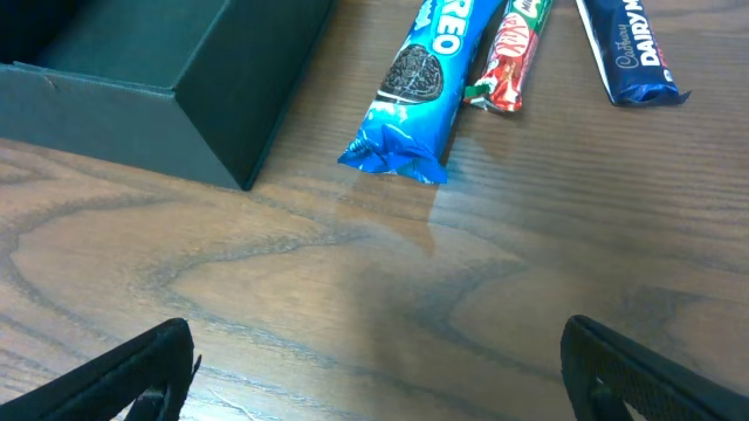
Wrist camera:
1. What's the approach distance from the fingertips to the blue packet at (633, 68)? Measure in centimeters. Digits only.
15.6
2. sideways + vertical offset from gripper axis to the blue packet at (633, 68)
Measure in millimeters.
right: 148 / up: 55
